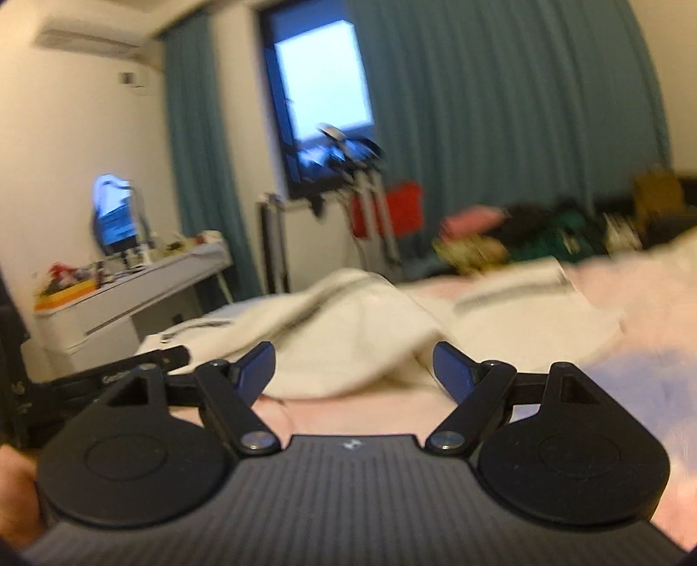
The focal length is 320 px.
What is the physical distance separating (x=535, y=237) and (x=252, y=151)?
1.74 meters

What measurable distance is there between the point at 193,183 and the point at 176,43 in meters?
1.27

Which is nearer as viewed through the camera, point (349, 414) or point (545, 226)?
point (349, 414)

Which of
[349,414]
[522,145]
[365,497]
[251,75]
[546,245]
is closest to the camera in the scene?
[365,497]

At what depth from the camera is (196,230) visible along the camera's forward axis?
6.836 ft

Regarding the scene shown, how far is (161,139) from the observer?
78.55 inches

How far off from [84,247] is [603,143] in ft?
9.50

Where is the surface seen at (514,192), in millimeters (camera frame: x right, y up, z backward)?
(806, 423, -1461)

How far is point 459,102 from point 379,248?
909mm

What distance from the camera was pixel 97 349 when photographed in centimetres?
93.2

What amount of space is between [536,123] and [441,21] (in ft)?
2.39

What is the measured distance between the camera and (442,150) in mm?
1487

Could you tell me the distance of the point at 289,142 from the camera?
6.409 ft

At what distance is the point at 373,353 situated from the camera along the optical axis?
1.278 feet

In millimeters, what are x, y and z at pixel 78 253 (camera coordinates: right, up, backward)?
(-1549, 125, -1305)

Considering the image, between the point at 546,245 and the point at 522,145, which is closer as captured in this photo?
the point at 546,245

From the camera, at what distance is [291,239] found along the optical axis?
2004 mm

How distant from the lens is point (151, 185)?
191.2 centimetres

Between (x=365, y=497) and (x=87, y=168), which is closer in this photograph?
(x=365, y=497)

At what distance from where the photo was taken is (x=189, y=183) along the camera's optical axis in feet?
6.65

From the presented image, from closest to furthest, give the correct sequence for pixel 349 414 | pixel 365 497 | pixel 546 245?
pixel 365 497 < pixel 349 414 < pixel 546 245

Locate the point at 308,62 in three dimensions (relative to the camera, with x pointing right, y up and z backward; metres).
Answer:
(-0.303, 1.382, -1.750)

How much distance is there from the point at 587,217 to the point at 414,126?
930mm
